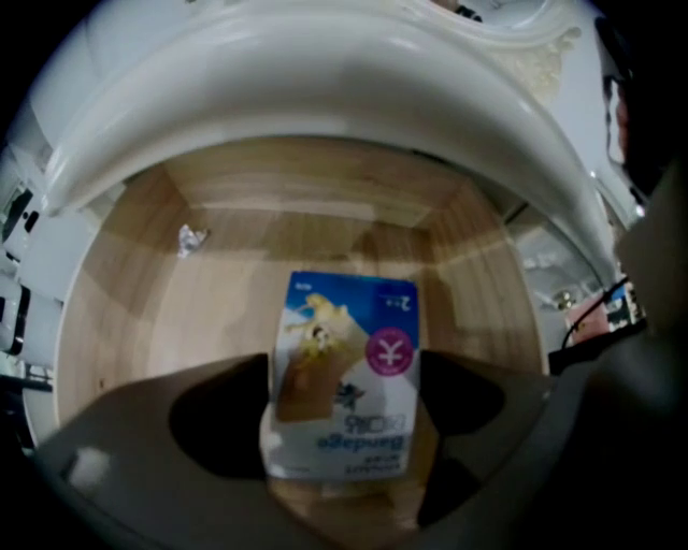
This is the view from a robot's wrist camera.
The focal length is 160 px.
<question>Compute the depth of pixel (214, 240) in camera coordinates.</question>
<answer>5.5 inches</answer>
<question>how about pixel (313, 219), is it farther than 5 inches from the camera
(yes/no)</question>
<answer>yes</answer>
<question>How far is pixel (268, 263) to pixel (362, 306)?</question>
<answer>3.6 inches</answer>
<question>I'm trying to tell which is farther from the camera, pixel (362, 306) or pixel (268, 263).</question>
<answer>pixel (268, 263)</answer>
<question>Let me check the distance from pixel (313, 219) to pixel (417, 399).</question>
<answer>7.1 inches</answer>
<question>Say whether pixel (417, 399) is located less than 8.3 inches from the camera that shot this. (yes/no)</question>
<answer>yes</answer>
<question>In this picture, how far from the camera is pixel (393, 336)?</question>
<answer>4.1 inches</answer>
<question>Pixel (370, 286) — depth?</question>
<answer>4.5 inches</answer>
